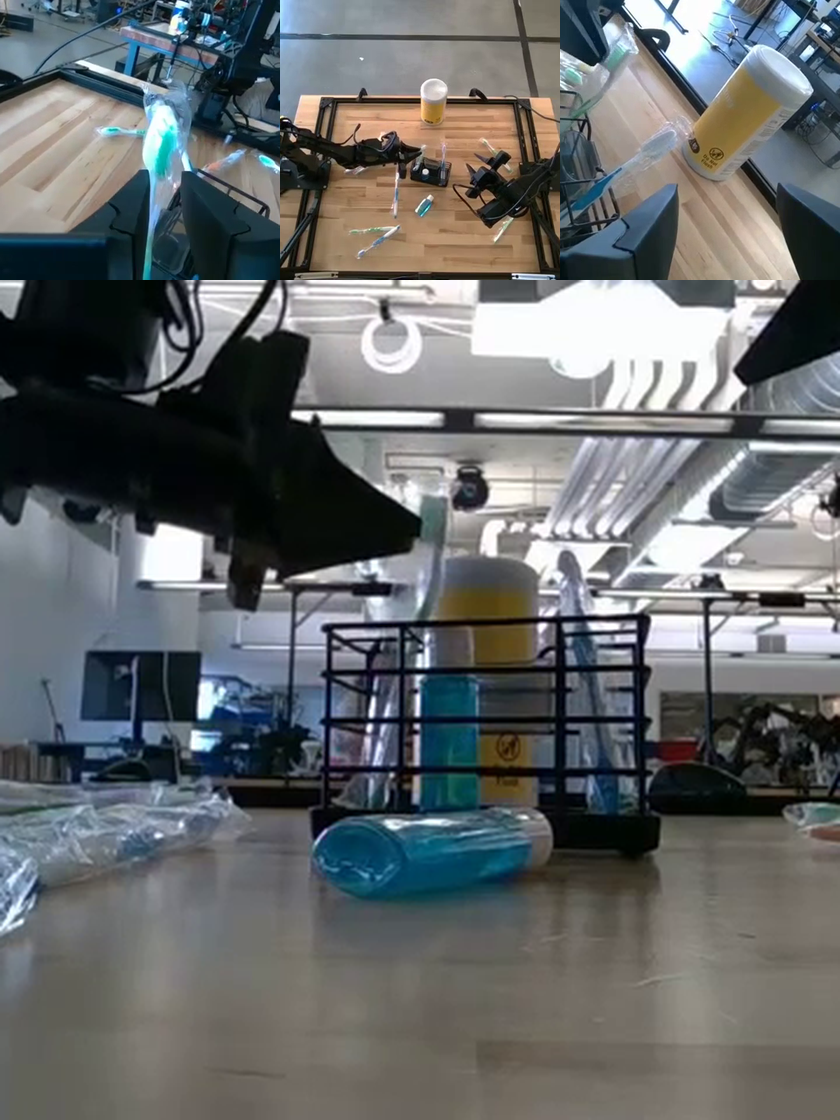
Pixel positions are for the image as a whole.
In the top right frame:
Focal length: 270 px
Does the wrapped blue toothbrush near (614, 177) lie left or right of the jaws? It's left for the wrapped blue toothbrush near (614, 177).
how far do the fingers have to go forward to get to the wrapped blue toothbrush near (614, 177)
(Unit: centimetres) 10.7 centimetres along the approach axis.
